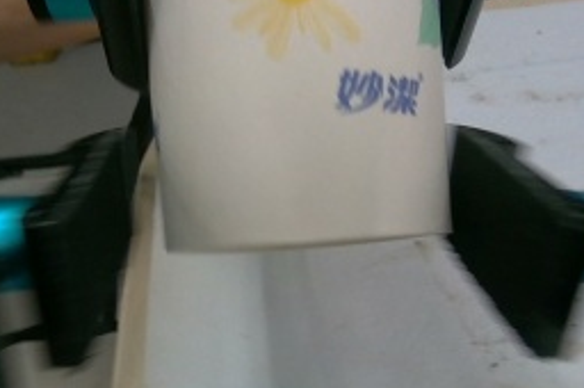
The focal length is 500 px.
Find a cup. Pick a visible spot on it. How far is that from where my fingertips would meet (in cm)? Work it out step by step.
Where the fingertips would meet: at (287, 218), depth ≈ 11.2 cm
Cup: at (297, 65), depth ≈ 7.7 cm
Ahead = object depth − fingertip depth = 7.7 − 11.2 = -3.5 cm
Right of the fingertips ≈ -0.1 cm
Down from the fingertips ≈ -2.6 cm
Straight-line distance = √(ahead² + right² + down²) = √((-3.5)² + (-0.1)² + (-2.6)²) = 4.4 cm
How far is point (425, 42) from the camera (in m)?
0.085
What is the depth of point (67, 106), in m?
1.786
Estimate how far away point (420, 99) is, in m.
0.085
